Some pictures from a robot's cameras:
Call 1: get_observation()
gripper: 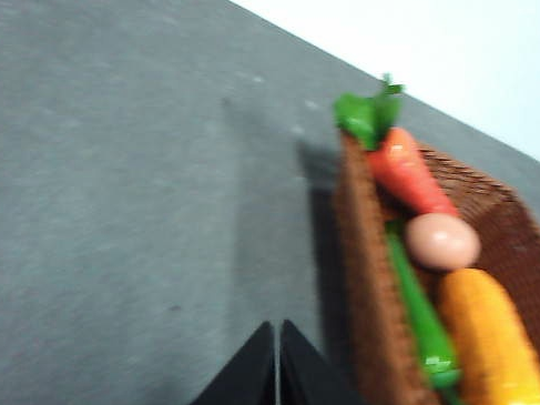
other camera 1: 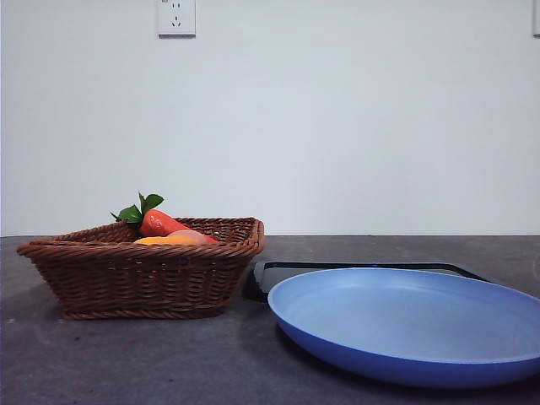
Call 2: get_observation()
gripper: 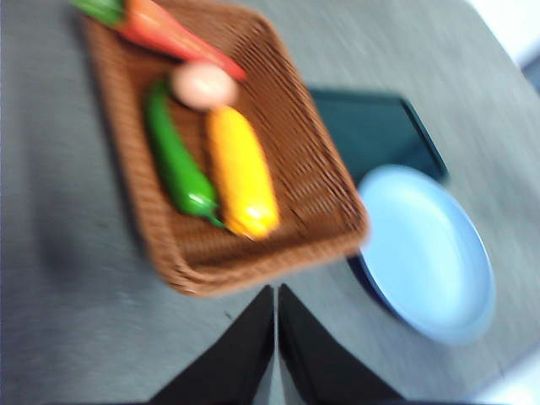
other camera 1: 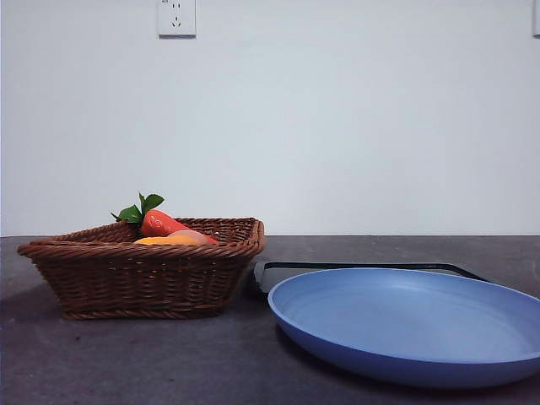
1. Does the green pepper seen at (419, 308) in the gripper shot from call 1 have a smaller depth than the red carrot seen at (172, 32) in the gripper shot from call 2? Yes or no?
yes
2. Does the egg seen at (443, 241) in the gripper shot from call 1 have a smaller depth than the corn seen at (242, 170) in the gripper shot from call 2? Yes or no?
no
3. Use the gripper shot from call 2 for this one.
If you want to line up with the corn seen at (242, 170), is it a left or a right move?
left
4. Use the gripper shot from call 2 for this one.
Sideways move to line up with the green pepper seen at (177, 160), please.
left: 3.2 inches
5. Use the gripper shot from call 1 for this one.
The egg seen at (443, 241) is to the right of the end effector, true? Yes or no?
yes
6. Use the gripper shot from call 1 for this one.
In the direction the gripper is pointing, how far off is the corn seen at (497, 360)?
around 5.1 inches
